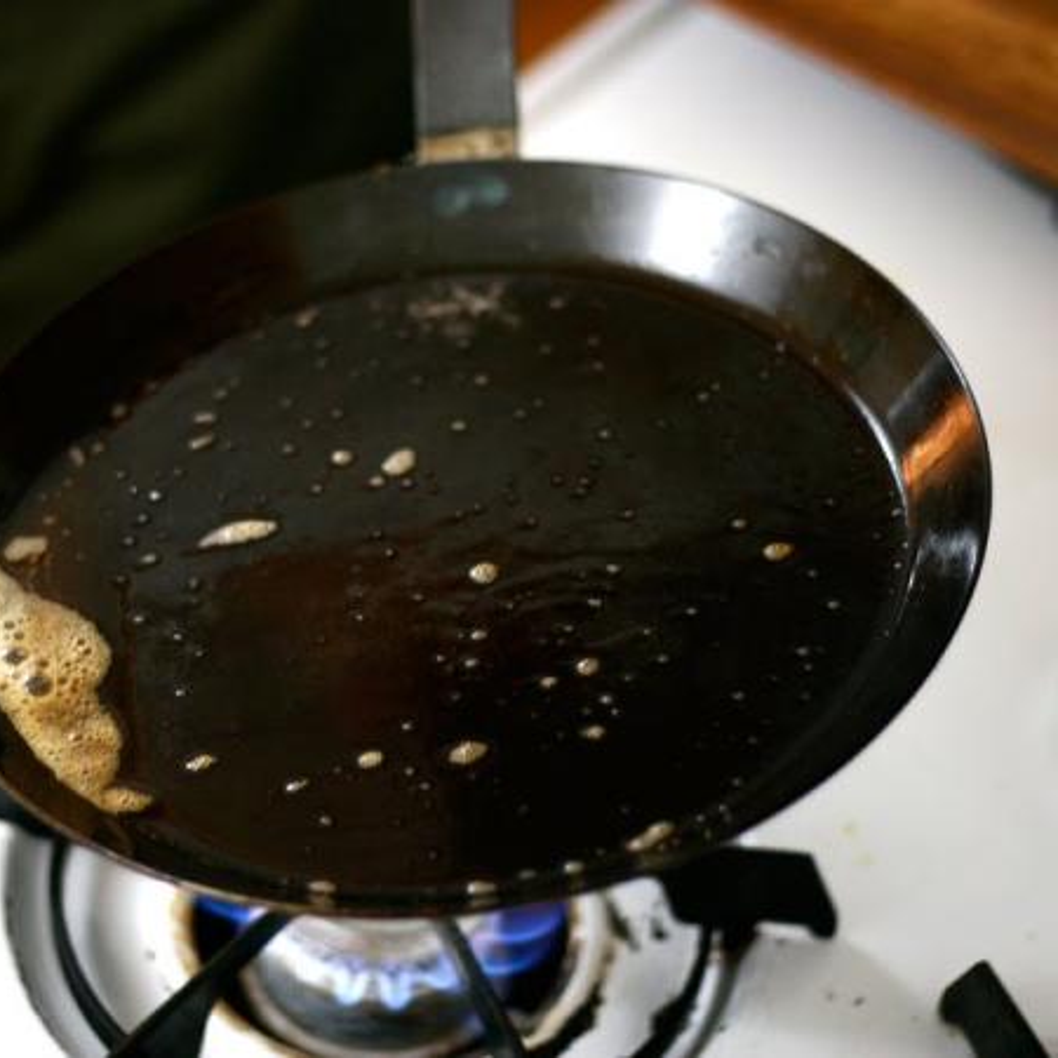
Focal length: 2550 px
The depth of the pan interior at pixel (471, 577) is 59.4 centimetres.
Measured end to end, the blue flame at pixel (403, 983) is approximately 8.4 centimetres.
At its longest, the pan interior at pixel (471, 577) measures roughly 20.9 centimetres.
